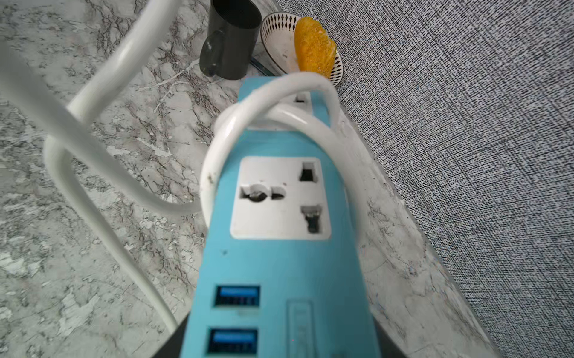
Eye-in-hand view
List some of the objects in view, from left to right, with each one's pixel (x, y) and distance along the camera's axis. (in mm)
1. black utensil handle: [211, 52]; 311 mm
2. dark gray mug: [234, 25]; 301 mm
3. white patterned plate: [277, 29]; 477 mm

